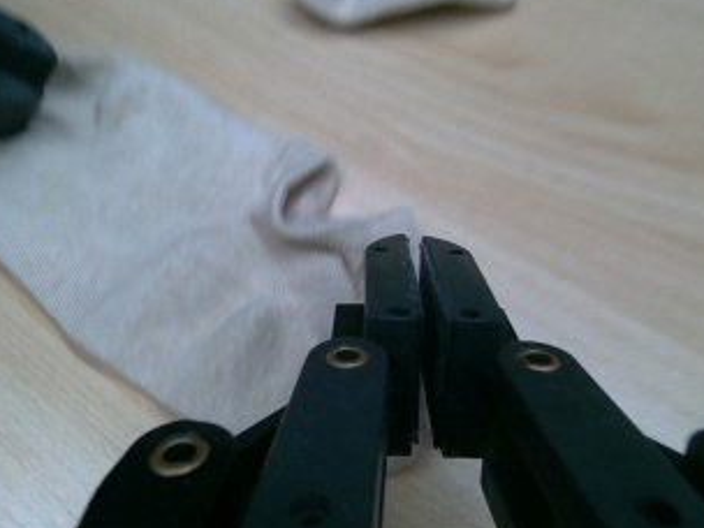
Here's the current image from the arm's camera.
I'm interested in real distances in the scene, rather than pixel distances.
Can you measure point (237, 235) to point (218, 272)?
1.3 centimeters
what depth is point (237, 235) at
14.2 centimeters
Would you say point (617, 341) is behind point (441, 184), depth-wise, from the camera's view? (Y/N)
N
Find the depth of point (612, 42).
19.3 centimeters
Give me the range from the camera to point (218, 272).
13.5 centimeters
what is distance of point (56, 485) to the camera
11.1 centimeters
Tell me the distance between point (441, 184) and point (56, 485).
12.5 centimeters
Please tell me the depth of point (244, 221) as seen from the camera.
14.5 centimeters
